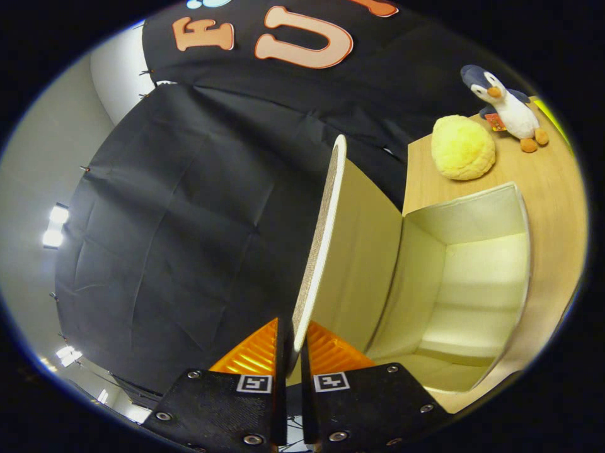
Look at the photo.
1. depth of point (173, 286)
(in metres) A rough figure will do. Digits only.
0.61
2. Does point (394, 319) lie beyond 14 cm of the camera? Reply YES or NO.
YES
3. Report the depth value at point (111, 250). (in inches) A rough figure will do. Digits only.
21
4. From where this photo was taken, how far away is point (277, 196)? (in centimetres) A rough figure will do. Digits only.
79
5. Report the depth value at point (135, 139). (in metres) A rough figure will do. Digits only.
0.61
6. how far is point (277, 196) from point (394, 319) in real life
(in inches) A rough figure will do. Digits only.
26
